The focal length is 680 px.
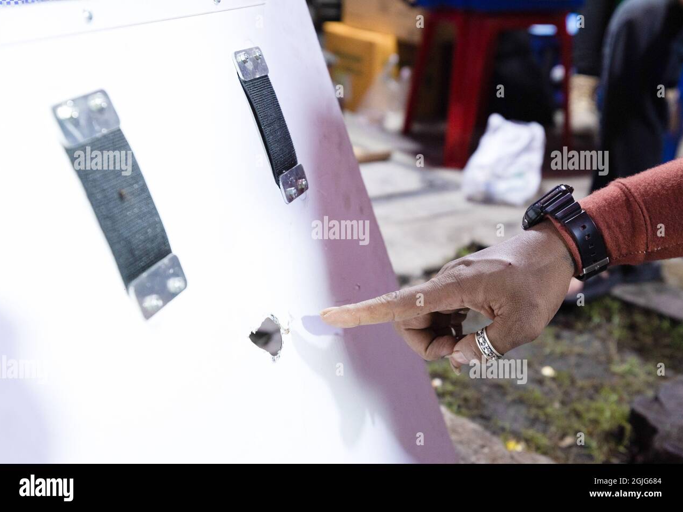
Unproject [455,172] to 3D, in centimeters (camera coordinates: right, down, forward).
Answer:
(66, -49, 393)

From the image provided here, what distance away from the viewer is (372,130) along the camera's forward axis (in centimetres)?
463

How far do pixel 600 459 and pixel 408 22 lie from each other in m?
3.59

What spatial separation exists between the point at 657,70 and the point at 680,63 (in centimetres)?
17

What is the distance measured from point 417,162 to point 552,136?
4.60 ft

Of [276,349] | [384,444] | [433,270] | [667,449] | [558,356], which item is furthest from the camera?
[433,270]

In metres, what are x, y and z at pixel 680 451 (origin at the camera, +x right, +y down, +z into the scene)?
(0.80, 0.46, 1.60)

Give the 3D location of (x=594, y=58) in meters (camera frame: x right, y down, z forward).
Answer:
(1.35, -1.06, 3.61)

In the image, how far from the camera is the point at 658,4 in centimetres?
238

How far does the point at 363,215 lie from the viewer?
1.09 meters

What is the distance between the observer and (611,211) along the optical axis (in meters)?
0.99

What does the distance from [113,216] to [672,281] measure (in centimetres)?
275

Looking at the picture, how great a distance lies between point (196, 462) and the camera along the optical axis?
0.70m

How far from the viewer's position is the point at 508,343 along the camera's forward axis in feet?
2.92

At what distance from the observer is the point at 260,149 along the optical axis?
2.74ft

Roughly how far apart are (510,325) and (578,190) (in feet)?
9.92

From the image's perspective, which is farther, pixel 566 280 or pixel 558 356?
pixel 558 356

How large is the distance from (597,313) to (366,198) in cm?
168

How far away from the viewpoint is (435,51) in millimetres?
4829

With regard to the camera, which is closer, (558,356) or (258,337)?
(258,337)

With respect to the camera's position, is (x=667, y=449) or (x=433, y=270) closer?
(x=667, y=449)

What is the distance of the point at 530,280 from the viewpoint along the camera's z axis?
91 centimetres

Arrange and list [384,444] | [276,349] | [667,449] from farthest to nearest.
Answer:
[667,449] → [384,444] → [276,349]
